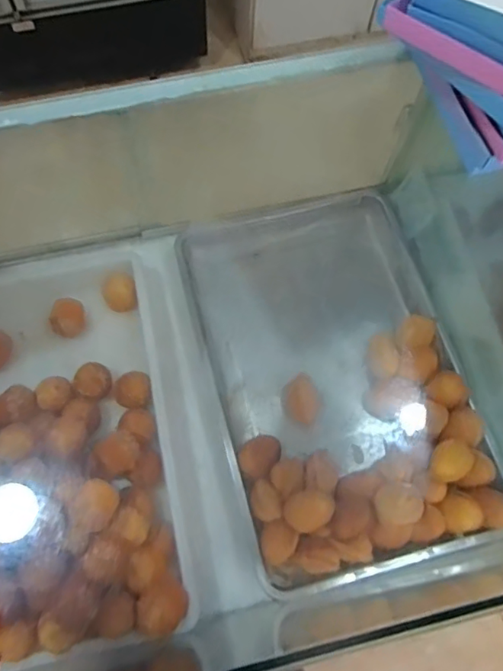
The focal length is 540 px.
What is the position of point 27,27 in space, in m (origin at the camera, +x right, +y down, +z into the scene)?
(-0.708, -0.968, 1.613)

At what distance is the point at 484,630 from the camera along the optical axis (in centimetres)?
133.0

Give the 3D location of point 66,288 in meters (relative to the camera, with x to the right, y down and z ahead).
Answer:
(-0.313, -0.080, 0.894)

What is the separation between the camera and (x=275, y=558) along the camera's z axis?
2.500 feet

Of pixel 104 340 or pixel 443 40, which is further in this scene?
pixel 104 340

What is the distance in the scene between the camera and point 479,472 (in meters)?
0.802

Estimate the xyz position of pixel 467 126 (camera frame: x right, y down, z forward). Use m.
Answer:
(0.243, -0.238, 0.611)

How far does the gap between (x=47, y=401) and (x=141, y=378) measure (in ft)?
0.478

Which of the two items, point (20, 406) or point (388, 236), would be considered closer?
point (20, 406)

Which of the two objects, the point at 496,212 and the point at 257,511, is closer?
the point at 257,511

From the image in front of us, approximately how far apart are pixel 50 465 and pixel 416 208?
2.403ft

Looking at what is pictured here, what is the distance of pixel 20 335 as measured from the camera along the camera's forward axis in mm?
890

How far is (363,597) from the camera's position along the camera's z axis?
2.484 feet

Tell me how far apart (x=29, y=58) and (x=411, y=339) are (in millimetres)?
1564

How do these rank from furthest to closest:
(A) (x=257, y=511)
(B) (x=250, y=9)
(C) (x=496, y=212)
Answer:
(B) (x=250, y=9) > (C) (x=496, y=212) > (A) (x=257, y=511)

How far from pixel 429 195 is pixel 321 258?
216 millimetres

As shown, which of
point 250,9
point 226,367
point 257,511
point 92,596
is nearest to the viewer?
point 92,596

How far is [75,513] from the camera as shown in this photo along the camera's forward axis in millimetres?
683

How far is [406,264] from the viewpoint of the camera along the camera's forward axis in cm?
94.1

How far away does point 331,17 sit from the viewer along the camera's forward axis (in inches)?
70.04

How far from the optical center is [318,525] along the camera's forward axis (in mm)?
747

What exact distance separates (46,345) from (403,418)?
593 mm

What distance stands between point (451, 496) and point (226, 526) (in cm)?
33.3
